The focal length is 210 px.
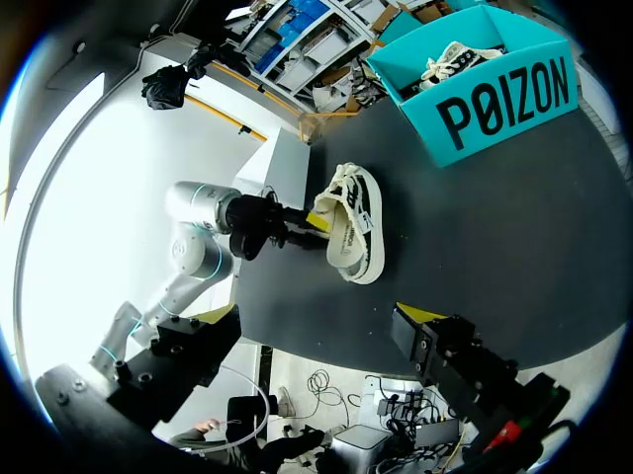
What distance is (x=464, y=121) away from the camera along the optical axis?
0.715ft

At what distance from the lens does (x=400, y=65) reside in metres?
0.347

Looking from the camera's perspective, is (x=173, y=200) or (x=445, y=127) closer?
(x=445, y=127)

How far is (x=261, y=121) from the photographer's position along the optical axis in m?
2.104

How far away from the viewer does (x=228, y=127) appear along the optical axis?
1874 millimetres

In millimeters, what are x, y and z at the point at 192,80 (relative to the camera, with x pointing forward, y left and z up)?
(1475, 1378, 1700)

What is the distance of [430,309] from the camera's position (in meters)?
0.257

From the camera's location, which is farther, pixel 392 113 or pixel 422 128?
pixel 392 113

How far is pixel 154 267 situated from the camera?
1183 millimetres

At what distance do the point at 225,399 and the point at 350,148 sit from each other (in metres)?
1.990

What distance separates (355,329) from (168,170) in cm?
184.8

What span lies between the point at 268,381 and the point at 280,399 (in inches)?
12.18

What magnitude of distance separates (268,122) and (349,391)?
265.1 centimetres

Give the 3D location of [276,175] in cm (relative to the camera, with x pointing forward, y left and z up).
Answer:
(56.7, 11.9, 17.2)

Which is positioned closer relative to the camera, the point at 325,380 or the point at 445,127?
the point at 445,127

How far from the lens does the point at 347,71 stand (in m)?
1.872

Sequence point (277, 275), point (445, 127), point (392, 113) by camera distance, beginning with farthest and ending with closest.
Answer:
point (277, 275) → point (392, 113) → point (445, 127)

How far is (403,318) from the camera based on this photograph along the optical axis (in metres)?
0.093

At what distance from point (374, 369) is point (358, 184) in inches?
13.35

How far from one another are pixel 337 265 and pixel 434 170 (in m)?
0.248

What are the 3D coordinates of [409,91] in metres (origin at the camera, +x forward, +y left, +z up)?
(0.393, -0.229, 0.363)

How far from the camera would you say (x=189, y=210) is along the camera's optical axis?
36.3 centimetres

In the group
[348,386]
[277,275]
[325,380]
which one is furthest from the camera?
[325,380]
